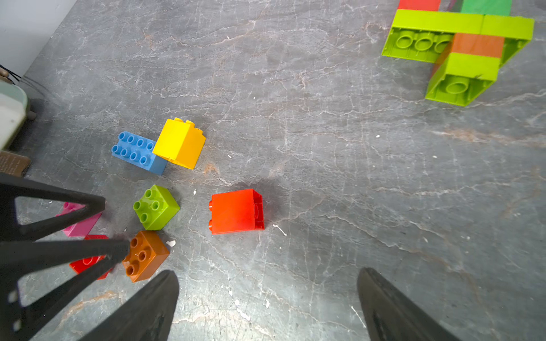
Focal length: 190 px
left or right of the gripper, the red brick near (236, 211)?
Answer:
Left
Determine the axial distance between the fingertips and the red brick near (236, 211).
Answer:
Around 6.6 cm
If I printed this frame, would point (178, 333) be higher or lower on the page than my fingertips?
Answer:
Lower
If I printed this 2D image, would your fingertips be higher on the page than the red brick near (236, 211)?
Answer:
No
